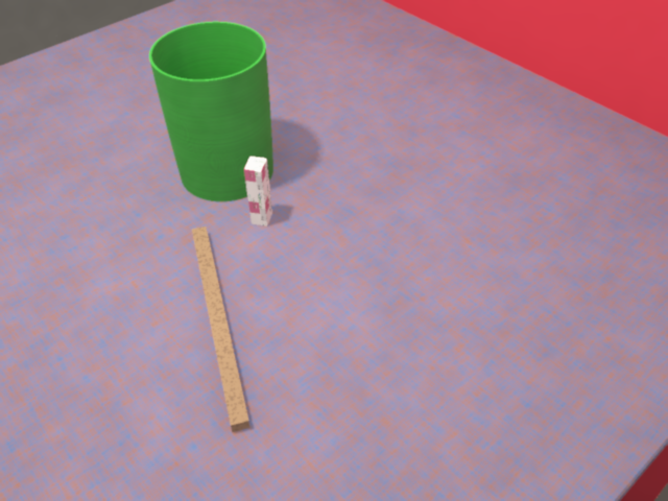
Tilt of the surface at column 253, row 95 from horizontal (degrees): 89°
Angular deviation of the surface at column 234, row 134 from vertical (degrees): 1°
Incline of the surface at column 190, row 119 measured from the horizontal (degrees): 89°
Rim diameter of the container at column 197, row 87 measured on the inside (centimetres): 13.1 cm
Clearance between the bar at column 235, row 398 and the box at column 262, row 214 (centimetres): 5.6 cm
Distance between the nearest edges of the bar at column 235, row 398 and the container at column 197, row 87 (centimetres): 5.9 cm
